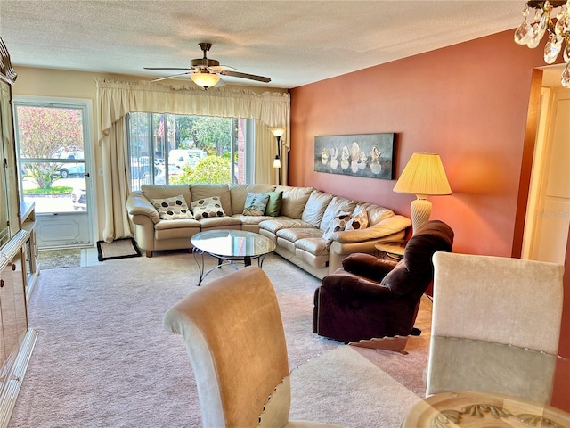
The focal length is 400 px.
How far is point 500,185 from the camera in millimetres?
3209

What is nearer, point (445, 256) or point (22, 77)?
point (445, 256)

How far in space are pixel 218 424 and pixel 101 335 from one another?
2.17 metres

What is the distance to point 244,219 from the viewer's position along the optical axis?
5488mm

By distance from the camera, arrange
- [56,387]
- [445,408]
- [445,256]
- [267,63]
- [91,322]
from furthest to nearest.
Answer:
[267,63] → [91,322] → [56,387] → [445,256] → [445,408]

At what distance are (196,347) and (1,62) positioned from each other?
8.15ft

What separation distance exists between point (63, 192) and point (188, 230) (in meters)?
1.94

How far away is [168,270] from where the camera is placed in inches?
181

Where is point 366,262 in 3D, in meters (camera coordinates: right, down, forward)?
(0.67, 0.40, 3.27)

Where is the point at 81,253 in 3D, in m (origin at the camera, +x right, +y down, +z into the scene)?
(-2.67, 0.52, 5.25)

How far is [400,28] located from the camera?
310 cm

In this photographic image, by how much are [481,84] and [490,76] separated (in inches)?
3.7

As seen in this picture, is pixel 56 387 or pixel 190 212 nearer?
pixel 56 387

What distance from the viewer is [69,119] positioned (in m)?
5.41

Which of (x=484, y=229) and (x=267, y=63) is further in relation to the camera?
(x=267, y=63)

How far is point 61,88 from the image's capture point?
17.2 feet

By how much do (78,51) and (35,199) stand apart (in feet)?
7.41

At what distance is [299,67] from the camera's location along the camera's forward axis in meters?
4.71

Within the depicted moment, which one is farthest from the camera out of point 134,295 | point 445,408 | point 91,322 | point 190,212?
point 190,212

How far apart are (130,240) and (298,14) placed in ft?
13.8

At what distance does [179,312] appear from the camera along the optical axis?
3.86 ft

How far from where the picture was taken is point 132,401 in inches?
88.7

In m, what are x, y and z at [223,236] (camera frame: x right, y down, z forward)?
(-0.67, 0.25, 4.41)
